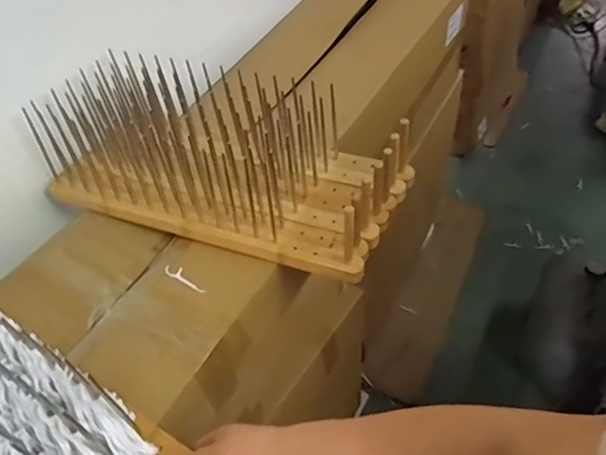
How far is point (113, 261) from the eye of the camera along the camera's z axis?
69.4cm

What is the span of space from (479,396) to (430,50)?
40.39 inches

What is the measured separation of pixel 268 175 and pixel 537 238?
4.928 feet

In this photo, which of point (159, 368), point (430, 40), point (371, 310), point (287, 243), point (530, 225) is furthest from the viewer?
point (530, 225)

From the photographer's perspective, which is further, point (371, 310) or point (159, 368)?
point (371, 310)

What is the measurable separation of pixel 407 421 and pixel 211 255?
0.363m

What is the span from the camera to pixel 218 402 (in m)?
0.642

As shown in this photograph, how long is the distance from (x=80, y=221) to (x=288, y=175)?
1.027 feet

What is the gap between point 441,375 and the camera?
1558 mm

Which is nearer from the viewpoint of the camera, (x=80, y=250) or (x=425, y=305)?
(x=80, y=250)

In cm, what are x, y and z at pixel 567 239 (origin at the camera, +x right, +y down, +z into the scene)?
(100.5, 4.7, 184.0)

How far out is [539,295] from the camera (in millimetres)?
1593

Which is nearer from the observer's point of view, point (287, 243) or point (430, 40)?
point (287, 243)

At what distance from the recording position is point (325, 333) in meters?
0.914

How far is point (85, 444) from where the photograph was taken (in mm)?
444

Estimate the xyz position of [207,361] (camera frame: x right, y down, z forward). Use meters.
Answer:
(-0.112, 0.156, 0.585)

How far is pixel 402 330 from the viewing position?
1612 mm

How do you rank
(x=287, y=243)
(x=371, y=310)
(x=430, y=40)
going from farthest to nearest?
(x=371, y=310) > (x=430, y=40) > (x=287, y=243)

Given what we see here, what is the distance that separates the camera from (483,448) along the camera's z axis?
1.224 feet

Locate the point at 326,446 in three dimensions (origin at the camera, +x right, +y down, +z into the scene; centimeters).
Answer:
(2.0, 18.8, 42.8)

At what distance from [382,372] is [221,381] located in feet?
3.367

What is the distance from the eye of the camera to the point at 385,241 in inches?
64.92

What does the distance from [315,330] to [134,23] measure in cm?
113.1
